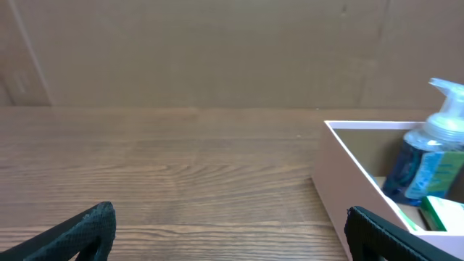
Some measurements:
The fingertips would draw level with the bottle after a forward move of 17.4 cm.
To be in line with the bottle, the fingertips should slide 24.6 cm right.
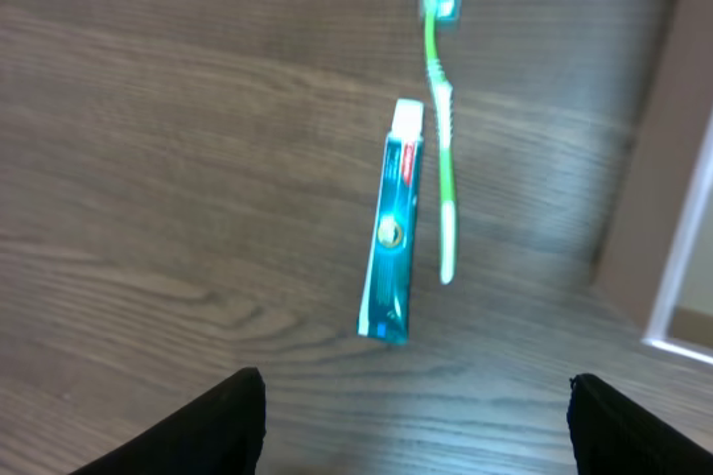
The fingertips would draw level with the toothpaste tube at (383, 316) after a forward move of 14.6 cm.
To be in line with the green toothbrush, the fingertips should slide 1.2 cm right.
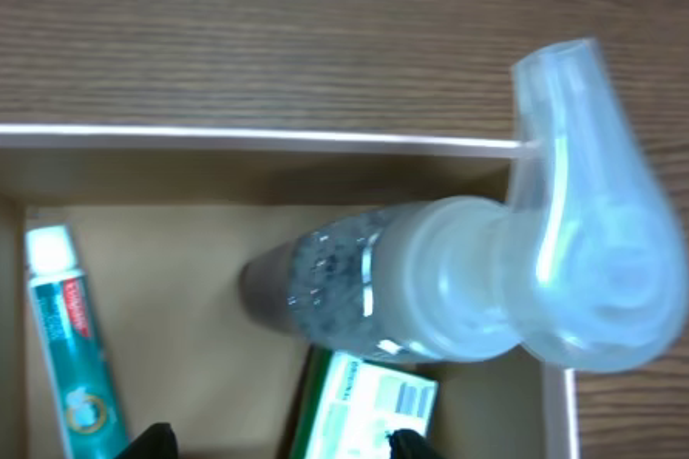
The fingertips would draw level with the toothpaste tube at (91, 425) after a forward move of 8.3 cm.
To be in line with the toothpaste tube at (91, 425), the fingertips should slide 7.9 cm left.
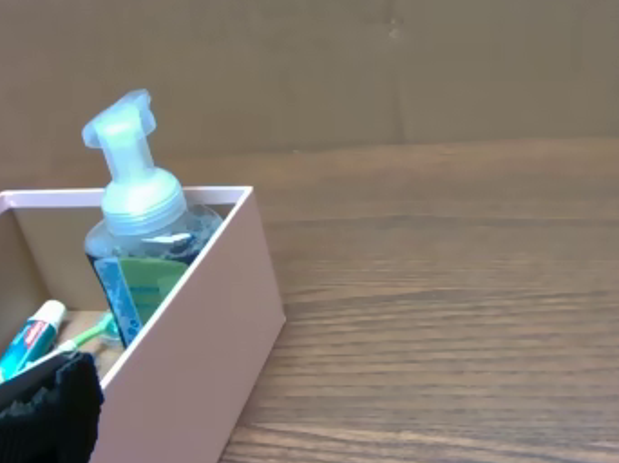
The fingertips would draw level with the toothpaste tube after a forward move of 22.4 cm.
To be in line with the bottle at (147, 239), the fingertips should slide 12.0 cm left.
